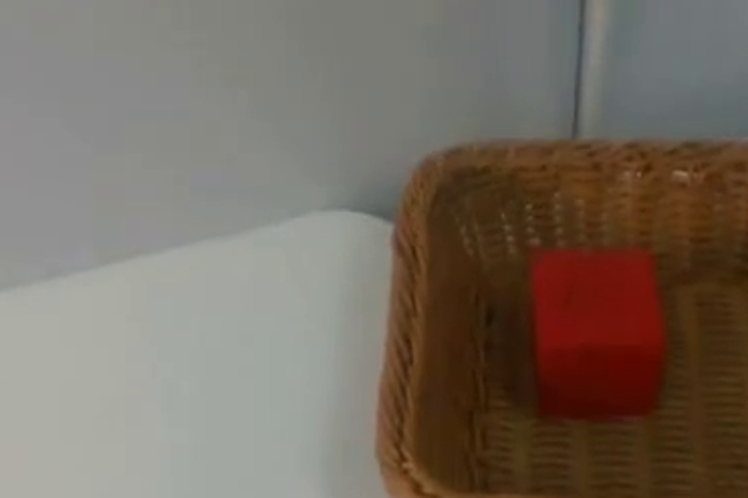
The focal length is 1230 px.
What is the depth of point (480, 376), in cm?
51.9
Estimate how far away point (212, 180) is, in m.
0.55
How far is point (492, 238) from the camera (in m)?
0.54
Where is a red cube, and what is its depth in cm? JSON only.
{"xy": [599, 329], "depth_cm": 47.1}
